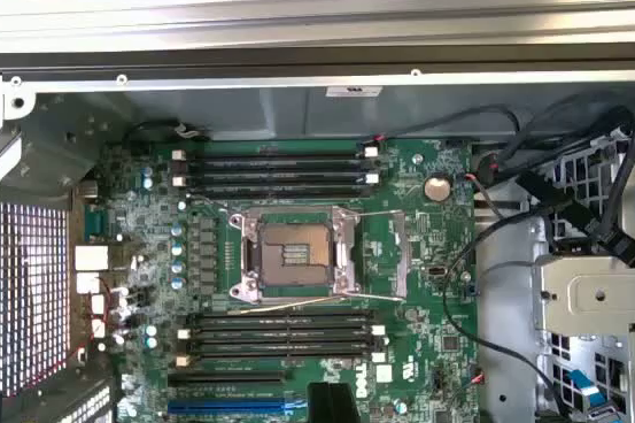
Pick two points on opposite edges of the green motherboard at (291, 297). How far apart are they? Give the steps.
Actual size ≈ 25.1 cm
Endpoints: (126, 309), (439, 288)
Apparent size = √((439 − 126)² + (309 − 288)²) = 314 px
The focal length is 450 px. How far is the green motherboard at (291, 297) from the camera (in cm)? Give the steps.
Depth = focal length × actual size / apparent size = 450 × 25.1 / 314 = 36.0 cm
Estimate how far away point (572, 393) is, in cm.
33.5
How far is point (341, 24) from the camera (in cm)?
37.8
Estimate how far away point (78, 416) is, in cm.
29.6
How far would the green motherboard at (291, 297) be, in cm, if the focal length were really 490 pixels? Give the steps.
Depth = focal length × actual size / apparent size = 490 × 25.1 / 314 = 39.2 cm
